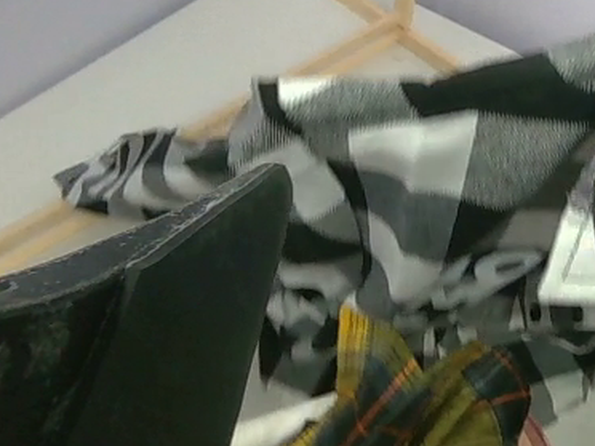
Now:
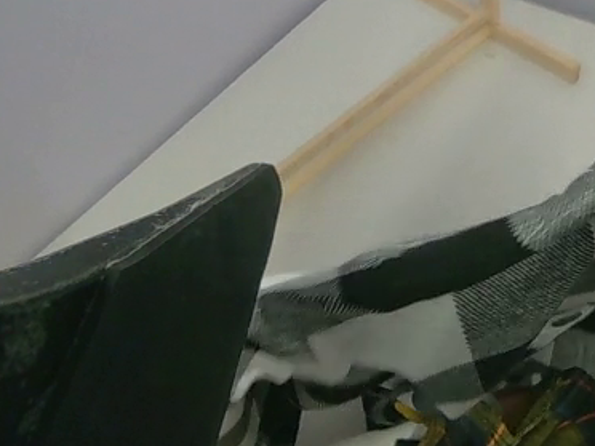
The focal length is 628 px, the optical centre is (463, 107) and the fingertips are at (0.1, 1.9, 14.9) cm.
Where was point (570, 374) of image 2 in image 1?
[495, 351]
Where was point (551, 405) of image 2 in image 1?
[470, 378]
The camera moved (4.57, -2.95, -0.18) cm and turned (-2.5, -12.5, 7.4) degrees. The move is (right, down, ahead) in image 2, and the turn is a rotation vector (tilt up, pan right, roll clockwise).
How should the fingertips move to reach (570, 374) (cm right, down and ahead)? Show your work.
Match in image 1: (495, 351)
Lens distortion: small
Without the rotation = (495, 351) rotated by (2.5, 12.5, -7.4) degrees = (665, 314)
Parallax in x = 665 - 570 = 95 px
Pixels from centre = 665 - 463 = 202 px
Depth = (focal length · move right - pixels from centre · move ahead) / parallax = (628 · 4.57 - 202 · (-0.18)) / 95 = (2869.96 - (-36.36)) / 95 = 2906.32 / 95 = 30.6 cm
Right of the camera = (x - centre x) · depth / focal length = (570 - 463) · 30.6 / 628 = 5.2 cm
Down from the camera = (y - centre y) · depth / focal length = (374 - 107) · 30.6 / 628 = 13.0 cm
From the fingertips = (right, down, depth) - fingertips = (5.2, 13.0, 30.6) - (0.1, 1.9, 14.9) = (5.1, 11.1, 15.7) cm
Would closing now pinch that exact spot? no
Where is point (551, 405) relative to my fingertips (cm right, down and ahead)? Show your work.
Match in image 1: (470, 378)
Lens distortion: small
Without the rotation = (470, 378) rotated by (2.5, 12.5, -7.4) degrees = (642, 342)
Parallax in x = 642 - 551 = 91 px
Pixels from centre = 642 - 463 = 179 px
Depth = (focal length · move right - pixels from centre · move ahead) / parallax = (628 · 4.57 - 179 · (-0.18)) / 91 = (2869.96 - (-32.22)) / 91 = 2902.18 / 91 = 31.9 cm
Right of the camera = (x - centre x) · depth / focal length = (551 - 463) · 31.9 / 628 = 4.5 cm
Down from the camera = (y - centre y) · depth / focal length = (405 - 107) · 31.9 / 628 = 15.1 cm
From the fingertips = (right, down, depth) - fingertips = (4.5, 15.1, 31.9) - (0.1, 1.9, 14.9) = (4.4, 13.2, 17.0) cm
Would closing now pinch that exact spot? no
